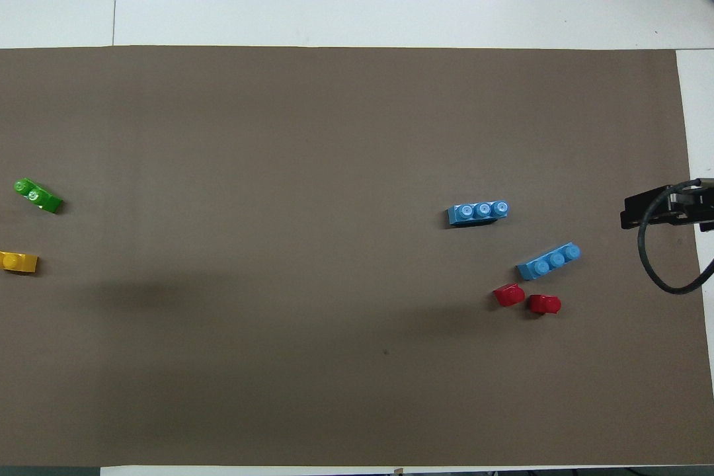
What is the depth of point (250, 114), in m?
0.886
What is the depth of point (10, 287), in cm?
84.5
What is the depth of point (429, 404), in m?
0.819
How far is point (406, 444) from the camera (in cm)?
81.5
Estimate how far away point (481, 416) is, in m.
0.820
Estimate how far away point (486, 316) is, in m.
0.842
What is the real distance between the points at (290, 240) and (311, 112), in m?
0.256
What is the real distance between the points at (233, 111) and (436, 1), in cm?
46.6
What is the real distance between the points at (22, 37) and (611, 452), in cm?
137.5
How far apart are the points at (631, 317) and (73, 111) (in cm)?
113.0
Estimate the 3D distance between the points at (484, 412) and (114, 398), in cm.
66.8
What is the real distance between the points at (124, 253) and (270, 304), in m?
0.291
